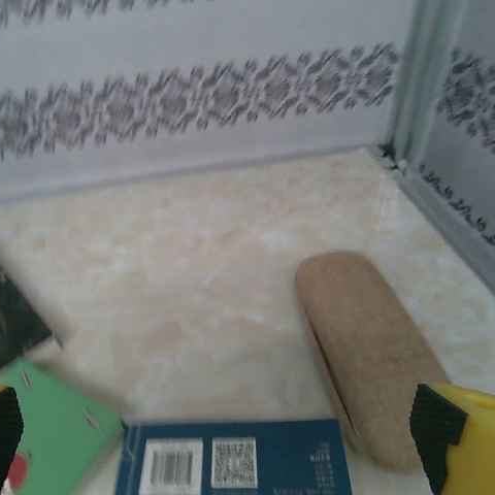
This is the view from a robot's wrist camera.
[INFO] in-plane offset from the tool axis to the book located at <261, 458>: Right by 1.0 inches; down by 5.1 inches
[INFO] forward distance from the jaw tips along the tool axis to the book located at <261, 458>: 3.3 inches
